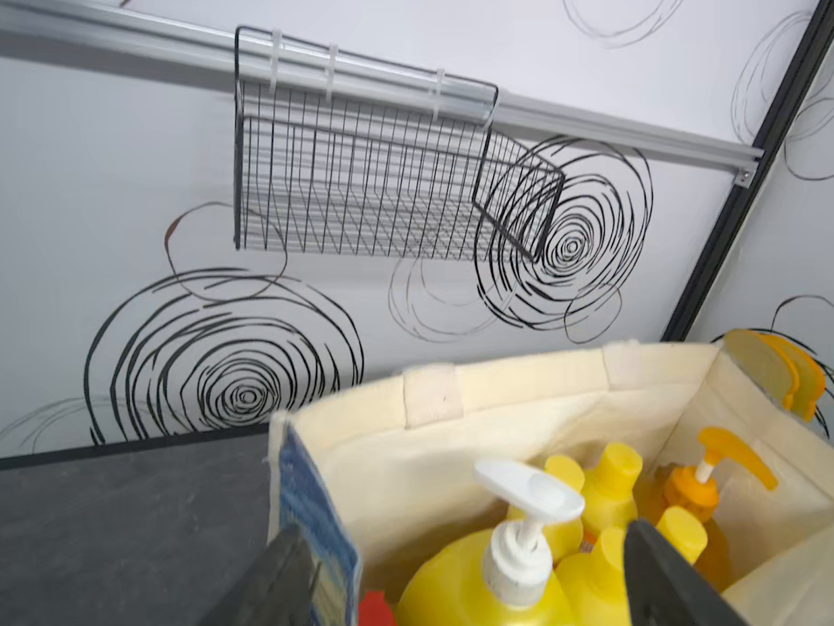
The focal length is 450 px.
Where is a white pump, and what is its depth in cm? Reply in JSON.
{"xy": [517, 558], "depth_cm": 23.2}
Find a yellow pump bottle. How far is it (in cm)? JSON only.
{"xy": [485, 614], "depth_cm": 23.6}
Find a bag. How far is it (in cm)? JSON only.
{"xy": [396, 440], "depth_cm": 26.8}
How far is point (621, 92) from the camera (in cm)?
60.5
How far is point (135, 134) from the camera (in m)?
0.424
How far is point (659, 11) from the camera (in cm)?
57.2
